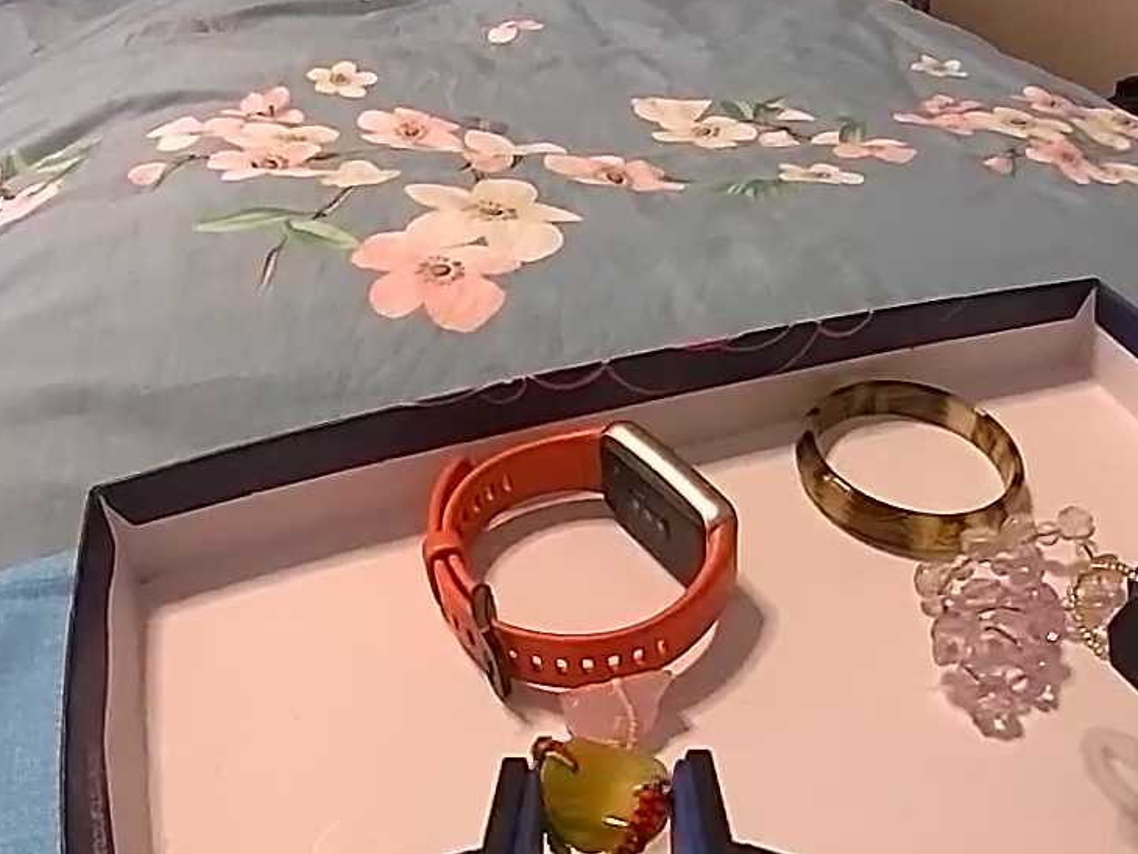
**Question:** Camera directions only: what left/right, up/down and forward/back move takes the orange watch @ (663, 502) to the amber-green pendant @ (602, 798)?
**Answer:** Left 14 mm, then down 42 mm, then back 87 mm

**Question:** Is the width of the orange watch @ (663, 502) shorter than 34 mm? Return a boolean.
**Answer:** False

